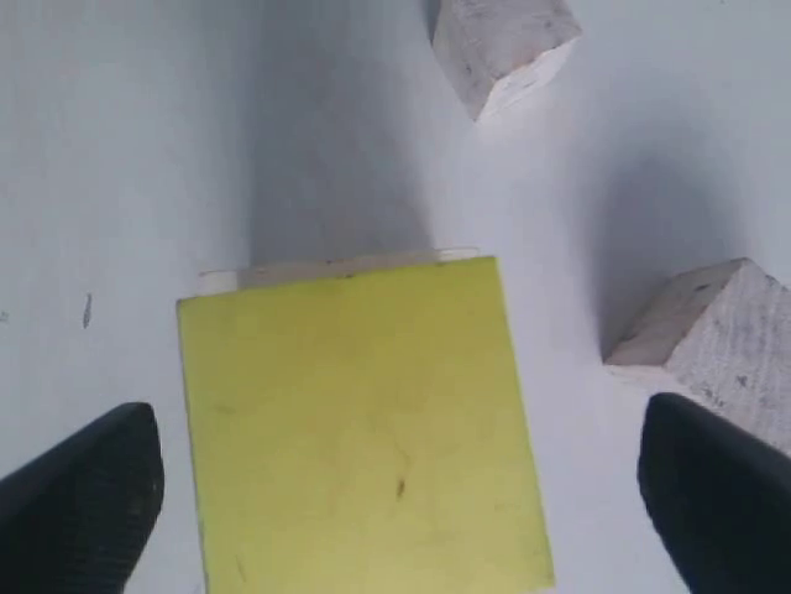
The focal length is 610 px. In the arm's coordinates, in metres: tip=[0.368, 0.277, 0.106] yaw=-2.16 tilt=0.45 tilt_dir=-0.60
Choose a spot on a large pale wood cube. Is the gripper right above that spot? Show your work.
Large pale wood cube: pixel (501, 48)
Spot straight below the gripper: (400, 445)
Offset right in the picture ~ 0.040 m
Offset up in the picture ~ 0.130 m
Picture right, in the arm's axes = (cos(yaw), sin(yaw)) = (cos(-2.16), sin(-2.16)) = (-0.556, -0.831)
Picture up, in the arm's axes = (-sin(yaw), cos(yaw)) = (0.831, -0.556)
Move = offset right * picture right + offset up * picture up = 0.040 * (-0.556, -0.831) + 0.130 * (0.831, -0.556) = (0.086, -0.106) m
Goal = tip + move = (0.368, 0.277) + (0.086, -0.106) = (0.454, 0.171) m
Length of the move = sqrt(0.086**2 + (-0.106)**2) = 0.136 m
Lined up (within 0.02 m)? 0.136 >= 0.02, so no
